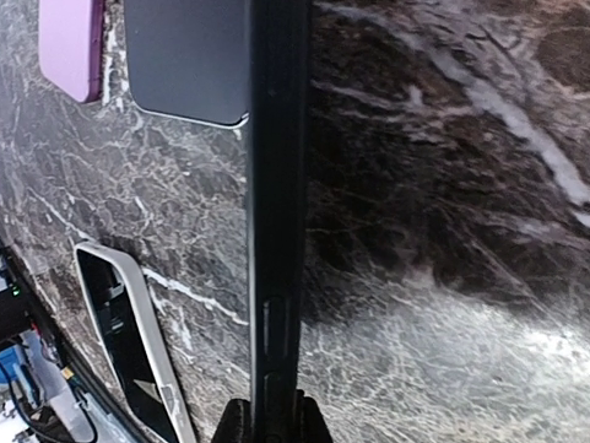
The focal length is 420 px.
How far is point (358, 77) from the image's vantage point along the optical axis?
0.101 m

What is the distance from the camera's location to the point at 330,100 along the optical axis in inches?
4.28

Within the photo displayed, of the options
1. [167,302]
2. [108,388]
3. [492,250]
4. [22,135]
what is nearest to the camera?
[492,250]

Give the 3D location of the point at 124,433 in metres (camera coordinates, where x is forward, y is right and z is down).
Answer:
(0.389, -0.180, 0.232)

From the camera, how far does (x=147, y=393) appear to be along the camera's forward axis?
0.251 m

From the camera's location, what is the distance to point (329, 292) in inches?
5.26

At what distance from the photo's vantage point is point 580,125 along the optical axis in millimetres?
73

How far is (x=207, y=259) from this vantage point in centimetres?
17.0

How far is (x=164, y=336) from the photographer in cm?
22.5

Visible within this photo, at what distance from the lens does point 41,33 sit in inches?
7.68

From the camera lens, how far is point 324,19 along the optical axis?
3.96 inches

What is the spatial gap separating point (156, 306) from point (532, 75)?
20.5cm

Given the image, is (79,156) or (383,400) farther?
(79,156)

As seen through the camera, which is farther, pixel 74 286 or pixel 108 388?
pixel 108 388

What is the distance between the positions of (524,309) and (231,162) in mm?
102

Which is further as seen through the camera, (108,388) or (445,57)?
(108,388)

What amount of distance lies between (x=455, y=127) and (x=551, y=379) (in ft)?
0.236

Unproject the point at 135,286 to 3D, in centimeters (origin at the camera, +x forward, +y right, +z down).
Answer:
(21.0, -8.4, 3.5)

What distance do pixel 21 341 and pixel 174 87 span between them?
0.808m

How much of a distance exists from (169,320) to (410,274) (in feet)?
0.480

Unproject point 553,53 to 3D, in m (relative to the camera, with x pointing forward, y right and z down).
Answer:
(0.071, 0.054, -0.034)

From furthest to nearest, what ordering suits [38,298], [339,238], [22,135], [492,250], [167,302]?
[38,298] > [22,135] > [167,302] > [339,238] > [492,250]
